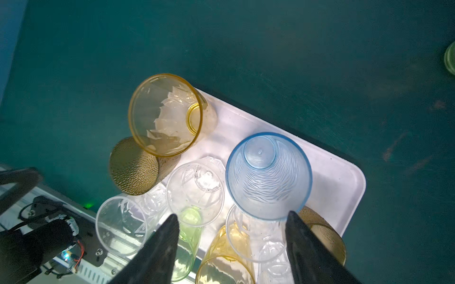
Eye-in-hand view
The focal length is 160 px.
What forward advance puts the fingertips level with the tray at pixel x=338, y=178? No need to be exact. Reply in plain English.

The tray at pixel x=338, y=178 lies ahead of the gripper tips, along the gripper axis, by 15 cm.

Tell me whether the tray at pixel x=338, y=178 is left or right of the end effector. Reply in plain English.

To reach the tray at pixel x=338, y=178, the hand has to go right.

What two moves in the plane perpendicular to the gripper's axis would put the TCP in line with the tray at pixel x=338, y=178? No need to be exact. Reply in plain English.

To center the tray at pixel x=338, y=178 on the tool axis, the gripper moves 19 cm right and 11 cm down.

